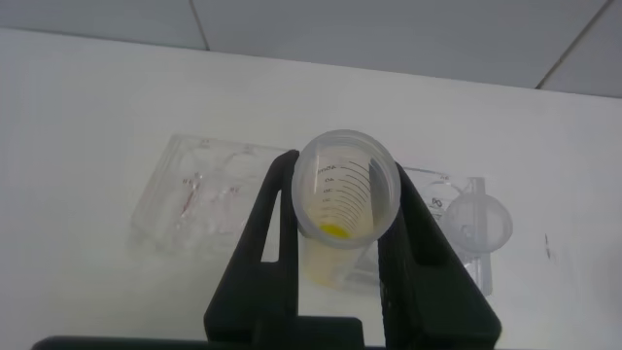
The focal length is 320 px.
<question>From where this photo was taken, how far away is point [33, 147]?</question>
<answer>About 34.4 centimeters.</answer>
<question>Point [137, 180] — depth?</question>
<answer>It's 31.9 centimeters away.</answer>
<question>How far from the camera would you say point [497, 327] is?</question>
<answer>Around 6.3 centimeters.</answer>
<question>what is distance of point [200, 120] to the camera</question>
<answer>35.5 centimeters.</answer>
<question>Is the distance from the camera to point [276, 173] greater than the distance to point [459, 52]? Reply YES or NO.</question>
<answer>NO.</answer>
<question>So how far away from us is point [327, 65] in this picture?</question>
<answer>Looks like 39.2 centimeters.</answer>
